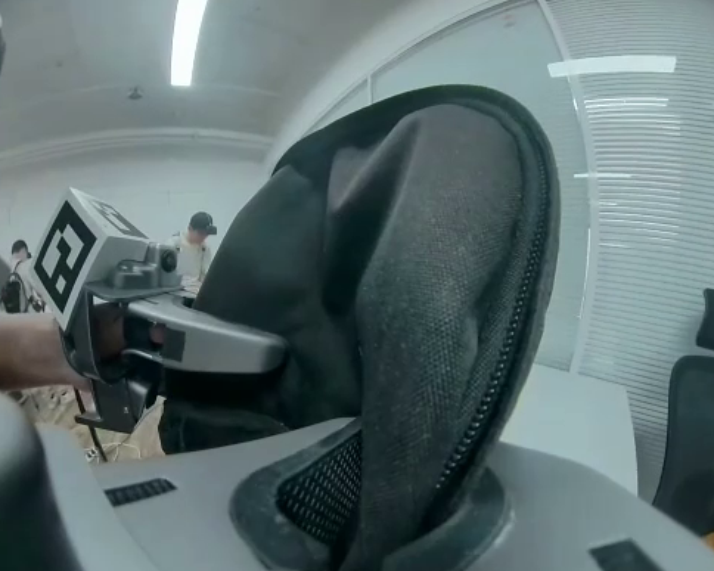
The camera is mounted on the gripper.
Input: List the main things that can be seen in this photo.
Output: Black fabric bag, gripper, marker cube, people, ceiling lights, chair, blinds
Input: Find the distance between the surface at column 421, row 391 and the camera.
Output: 5.7 cm
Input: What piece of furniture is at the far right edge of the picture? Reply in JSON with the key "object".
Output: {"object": "chair"}
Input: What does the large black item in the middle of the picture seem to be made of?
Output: Woven fabric
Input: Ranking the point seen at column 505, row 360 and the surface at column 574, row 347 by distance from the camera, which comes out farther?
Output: the surface at column 574, row 347
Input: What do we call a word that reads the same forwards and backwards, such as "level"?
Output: A word that reads the same in both directions is called a palindrome.
